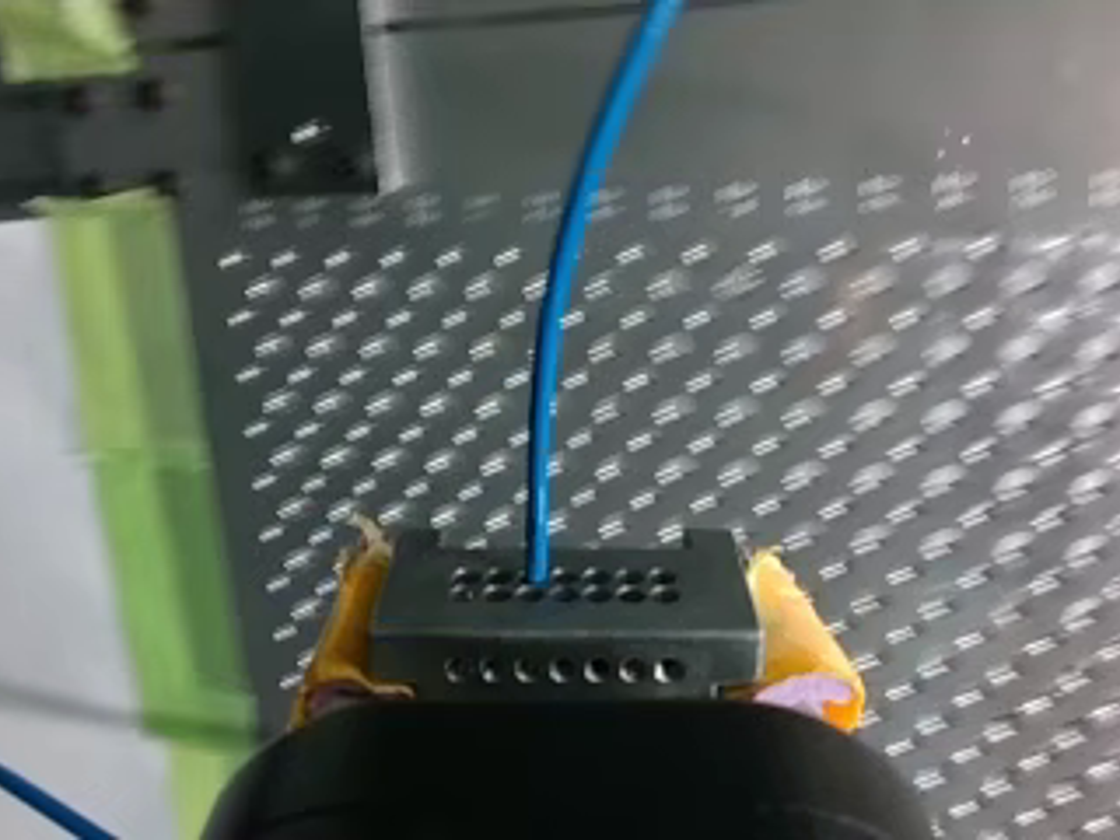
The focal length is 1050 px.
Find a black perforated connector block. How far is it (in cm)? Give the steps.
Location: (638, 628)
Edge pixels: (376, 614), (754, 614)
Span in pixels = 754 − 376 = 378 px
True span ≈ 4.0 cm
Distance = focal length × true span ÷ span in pixels = 1050 × 4.0 ÷ 378 = 11.1 cm
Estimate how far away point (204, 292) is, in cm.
36.8
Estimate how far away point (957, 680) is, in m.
0.332
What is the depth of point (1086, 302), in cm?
29.2
